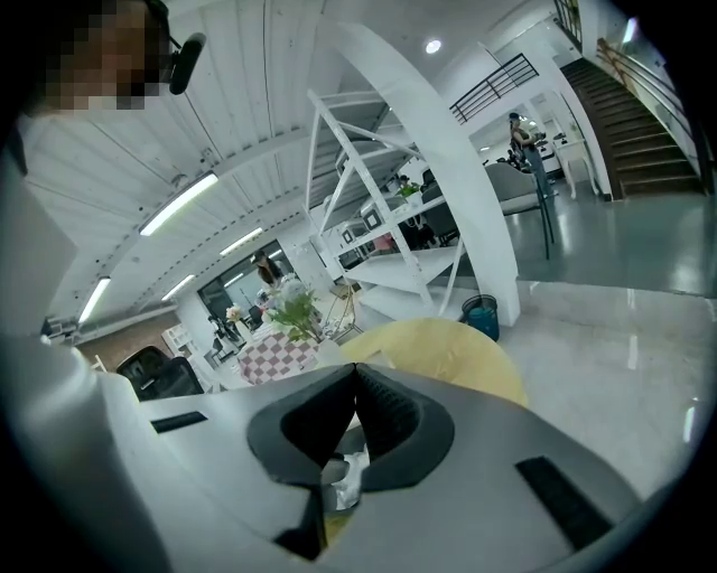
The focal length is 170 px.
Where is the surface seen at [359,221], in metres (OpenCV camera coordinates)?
(-0.001, -0.672, 1.823)

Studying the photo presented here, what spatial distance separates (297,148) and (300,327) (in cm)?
314.7

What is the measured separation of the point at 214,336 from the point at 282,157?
16.856 feet

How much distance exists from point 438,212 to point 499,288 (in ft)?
2.584

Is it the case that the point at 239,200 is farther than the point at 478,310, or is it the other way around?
the point at 239,200

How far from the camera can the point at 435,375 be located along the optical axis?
32.2cm

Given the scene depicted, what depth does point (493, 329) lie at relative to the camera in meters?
0.958

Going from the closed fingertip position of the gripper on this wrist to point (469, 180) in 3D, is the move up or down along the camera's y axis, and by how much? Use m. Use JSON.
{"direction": "up", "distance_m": 0.645}

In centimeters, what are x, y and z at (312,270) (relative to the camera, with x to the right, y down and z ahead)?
(-143.7, -33.7, 504.9)

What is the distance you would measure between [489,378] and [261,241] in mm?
5430

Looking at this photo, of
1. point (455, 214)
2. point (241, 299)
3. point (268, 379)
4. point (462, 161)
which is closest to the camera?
point (462, 161)

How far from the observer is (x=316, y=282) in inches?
201.27

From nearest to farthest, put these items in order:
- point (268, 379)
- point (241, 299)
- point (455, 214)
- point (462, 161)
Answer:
point (462, 161) → point (455, 214) → point (268, 379) → point (241, 299)

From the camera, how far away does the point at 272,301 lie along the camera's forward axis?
1.376ft

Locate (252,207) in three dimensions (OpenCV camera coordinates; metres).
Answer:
(-2.408, -1.670, 3.290)

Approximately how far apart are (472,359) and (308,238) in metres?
5.200

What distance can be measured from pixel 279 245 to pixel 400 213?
14.968ft

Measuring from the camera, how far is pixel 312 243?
5000 mm

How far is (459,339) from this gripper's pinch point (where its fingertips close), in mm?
370

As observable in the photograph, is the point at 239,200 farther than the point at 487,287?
Yes

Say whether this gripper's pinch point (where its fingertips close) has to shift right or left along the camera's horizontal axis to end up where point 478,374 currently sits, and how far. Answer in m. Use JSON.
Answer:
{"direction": "right", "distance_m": 0.236}

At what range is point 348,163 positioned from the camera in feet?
2.832

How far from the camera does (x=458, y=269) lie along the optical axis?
5.222 ft

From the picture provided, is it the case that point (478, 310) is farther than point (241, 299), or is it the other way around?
point (241, 299)

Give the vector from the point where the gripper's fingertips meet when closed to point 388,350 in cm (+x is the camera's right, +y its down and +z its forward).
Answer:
(9.3, 15.4, 37.1)

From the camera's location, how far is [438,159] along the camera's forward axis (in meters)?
0.841

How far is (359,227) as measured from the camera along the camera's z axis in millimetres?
1826
